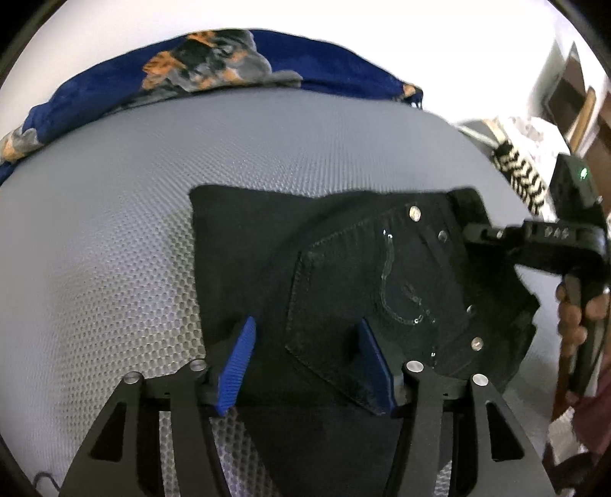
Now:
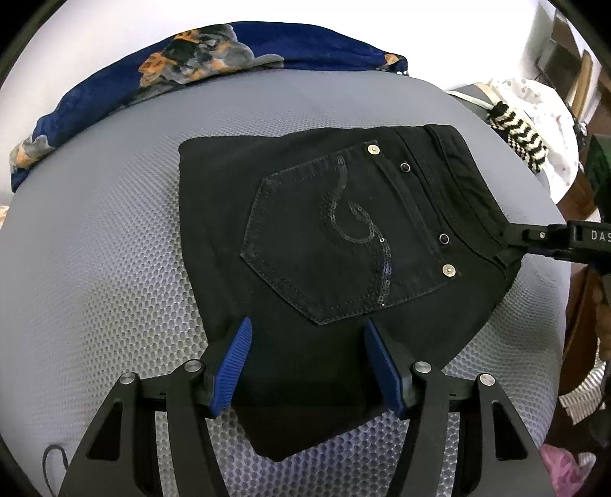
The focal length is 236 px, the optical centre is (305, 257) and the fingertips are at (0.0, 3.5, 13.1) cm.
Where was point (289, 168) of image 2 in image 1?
[331, 235]
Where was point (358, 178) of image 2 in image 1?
[404, 250]
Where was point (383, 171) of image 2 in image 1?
[426, 242]
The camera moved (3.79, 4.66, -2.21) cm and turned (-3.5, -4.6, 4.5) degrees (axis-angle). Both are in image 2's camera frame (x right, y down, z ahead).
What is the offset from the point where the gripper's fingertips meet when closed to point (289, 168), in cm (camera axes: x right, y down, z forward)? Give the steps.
In image 1: (331, 235)
Lens distortion: small
Without the rotation = (331, 235) rotated by (3.5, 4.6, -4.5) degrees = (348, 217)
Disparity in x = 348 - 289 = 59 px
Pixels from centre = 348 - 305 = 43 px
Depth = (focal length * move right - pixels from centre * move ahead) / disparity = (236 * 3.79 - 43 * (-2.21)) / 59 = (894.44 - (-95.03)) / 59 = 989.47 / 59 = 16.8 cm
Right of the camera ≈ -1.2 cm
Down from the camera ≈ -6.7 cm
Offset = (right, down, depth) - fingertips = (-1.2, -6.7, 16.8) - (0.0, 3.5, 13.1) = (-1.2, -10.2, 3.7) cm
Between the fingers? no
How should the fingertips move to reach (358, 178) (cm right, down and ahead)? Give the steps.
In image 1: (404, 250)
Lens distortion: small
Without the rotation = (404, 250) rotated by (3.5, 4.6, -4.5) degrees = (426, 226)
Disparity in x = 426 - 358 = 68 px
Pixels from centre = 426 - 305 = 121 px
Depth = (focal length * move right - pixels from centre * move ahead) / disparity = (236 * 3.79 - 121 * (-2.21)) / 68 = (894.44 - (-267.41)) / 68 = 1161.85 / 68 = 17.1 cm
Right of the camera ≈ 4.0 cm
Down from the camera ≈ -6.1 cm
Offset = (right, down, depth) - fingertips = (4.0, -6.1, 17.1) - (0.0, 3.5, 13.1) = (4.0, -9.6, 4.0) cm
Between the fingers? no
